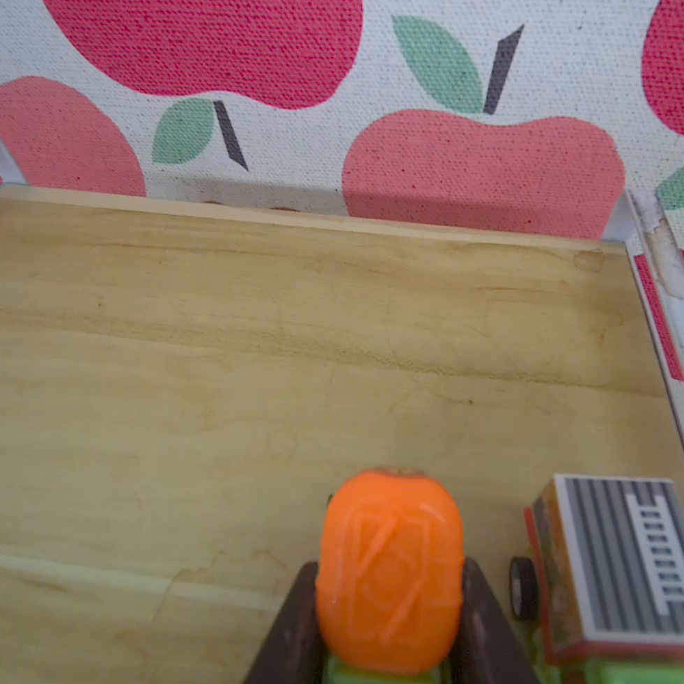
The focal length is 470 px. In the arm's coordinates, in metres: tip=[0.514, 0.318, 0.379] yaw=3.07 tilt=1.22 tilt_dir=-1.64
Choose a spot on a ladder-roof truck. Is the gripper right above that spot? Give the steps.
Ladder-roof truck: at (631, 565)
Going straight down, the gripper lands at: (380, 584)
Error right in the image ≈ 0.047 m
Error up in the image ≈ 0.000 m
Image right, in the arm's axes = (cos(yaw), sin(yaw)) = (cos(3.07), sin(3.07)) = (-0.997, 0.072)
Image up, in the arm's axes = (-sin(yaw), cos(yaw)) = (-0.072, -0.997)
Move = error right * image right + error up * image up = 0.047 * (-0.997, 0.072) + 0.000 * (-0.072, -0.997) = (-0.047, 0.003) m
Goal = tip + move = (0.514, 0.318) + (-0.047, 0.003) = (0.467, 0.321) m
Length of the move = sqrt((-0.047)^2 + 0.003^2) = 0.047 m
Lined up (within 0.02 m)? 0.047 >= 0.02, so no
